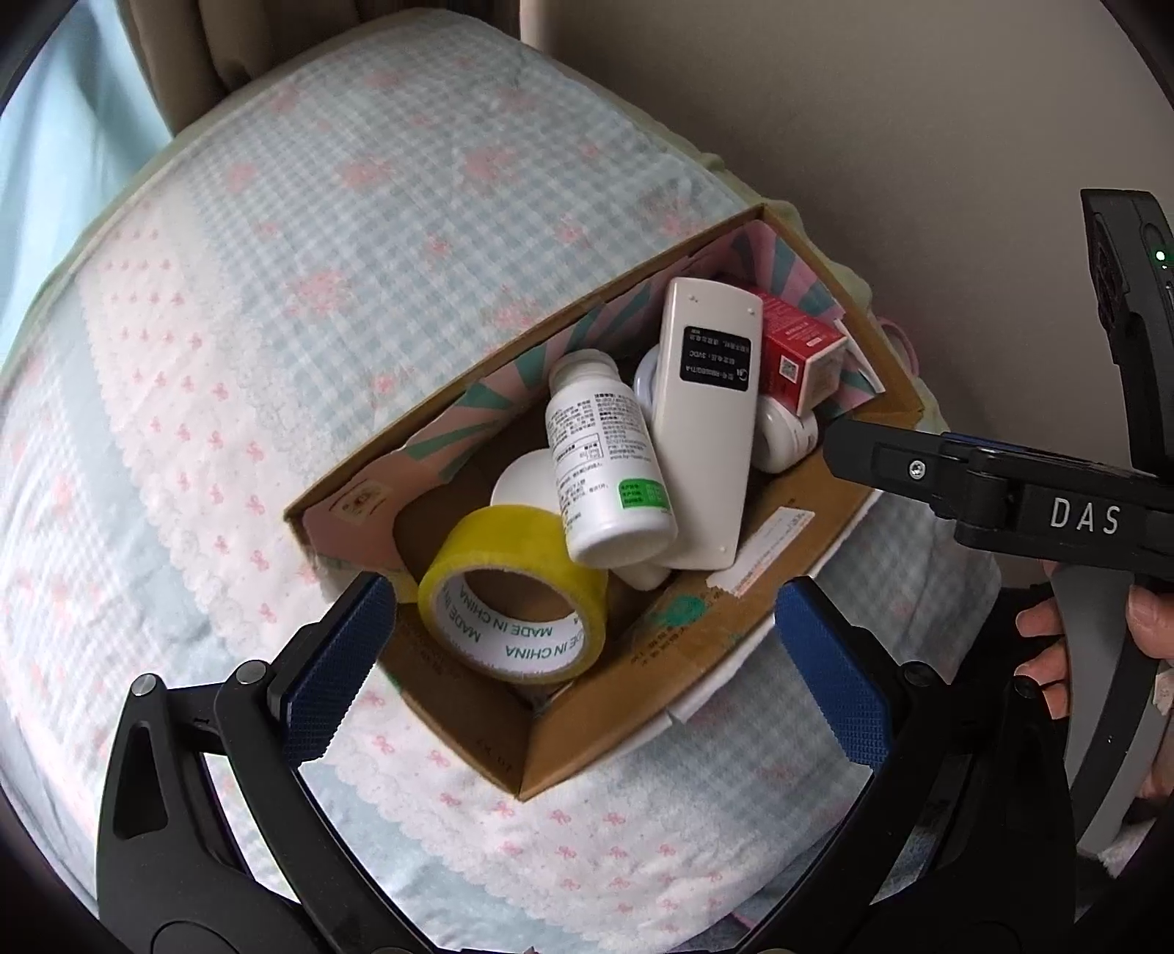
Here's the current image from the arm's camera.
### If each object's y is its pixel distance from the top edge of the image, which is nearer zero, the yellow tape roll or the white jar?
The white jar.

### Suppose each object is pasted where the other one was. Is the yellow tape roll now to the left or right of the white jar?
Right.

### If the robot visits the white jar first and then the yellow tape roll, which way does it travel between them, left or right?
Left.

